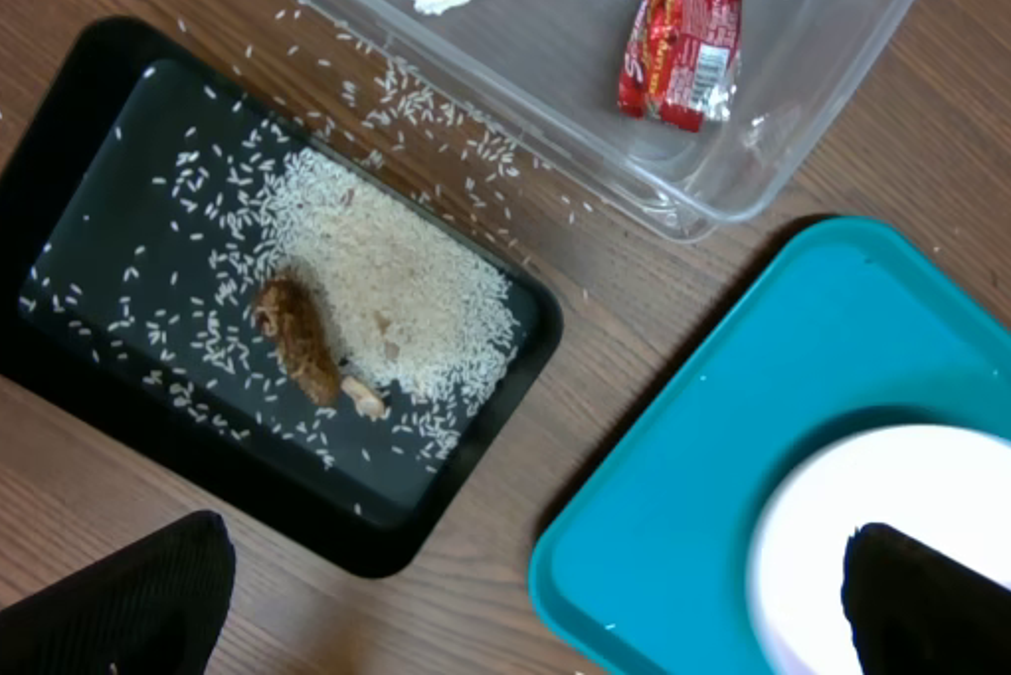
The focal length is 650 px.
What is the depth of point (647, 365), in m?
0.375
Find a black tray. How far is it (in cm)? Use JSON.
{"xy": [76, 202], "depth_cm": 33.9}
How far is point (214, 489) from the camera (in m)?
0.357
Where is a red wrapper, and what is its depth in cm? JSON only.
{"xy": [683, 42], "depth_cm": 32.1}
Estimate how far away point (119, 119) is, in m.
0.334
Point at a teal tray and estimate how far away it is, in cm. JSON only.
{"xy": [853, 347], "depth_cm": 37.9}
